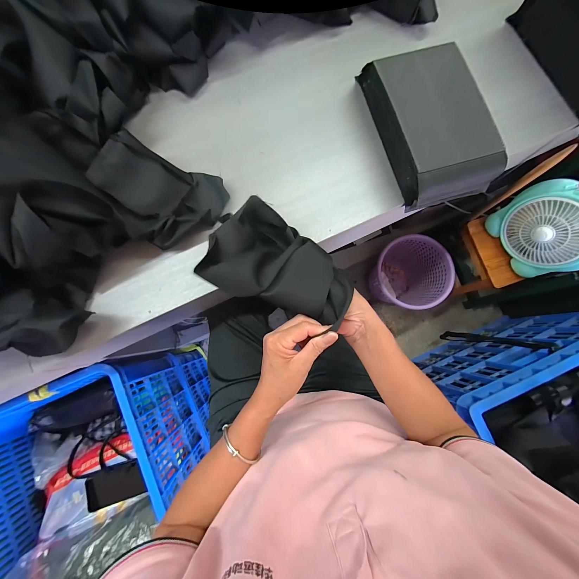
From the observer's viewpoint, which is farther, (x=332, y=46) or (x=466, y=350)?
(x=466, y=350)

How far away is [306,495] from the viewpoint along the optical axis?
10.27 inches

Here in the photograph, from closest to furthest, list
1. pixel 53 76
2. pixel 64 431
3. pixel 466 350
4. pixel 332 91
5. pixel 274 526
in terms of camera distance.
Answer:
1. pixel 274 526
2. pixel 53 76
3. pixel 332 91
4. pixel 64 431
5. pixel 466 350

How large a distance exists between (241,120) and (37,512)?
103.4 cm

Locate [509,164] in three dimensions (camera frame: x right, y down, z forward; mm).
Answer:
(539, -305, 609)

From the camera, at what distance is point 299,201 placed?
0.466 m

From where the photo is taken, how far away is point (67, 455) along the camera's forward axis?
0.680 meters

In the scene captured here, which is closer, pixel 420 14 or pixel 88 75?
pixel 88 75

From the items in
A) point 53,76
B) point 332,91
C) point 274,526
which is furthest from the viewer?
point 332,91

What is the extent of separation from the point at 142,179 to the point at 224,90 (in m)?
0.249

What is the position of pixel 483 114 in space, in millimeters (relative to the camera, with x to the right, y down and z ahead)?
(316, -285, 406)

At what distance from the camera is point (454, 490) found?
0.224 m

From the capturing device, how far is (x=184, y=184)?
0.418 meters

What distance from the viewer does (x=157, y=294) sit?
419 mm

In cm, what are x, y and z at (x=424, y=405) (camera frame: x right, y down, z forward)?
(18.2, 15.7, 33.7)

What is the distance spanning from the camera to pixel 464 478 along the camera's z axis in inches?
9.24

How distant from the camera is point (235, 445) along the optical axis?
31.5cm

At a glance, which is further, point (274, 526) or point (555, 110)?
point (555, 110)

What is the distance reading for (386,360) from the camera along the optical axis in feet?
1.135

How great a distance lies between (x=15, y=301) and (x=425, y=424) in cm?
60.7

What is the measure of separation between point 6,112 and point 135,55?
213mm

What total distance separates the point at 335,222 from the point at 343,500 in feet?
1.278

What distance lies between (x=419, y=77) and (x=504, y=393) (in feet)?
2.167
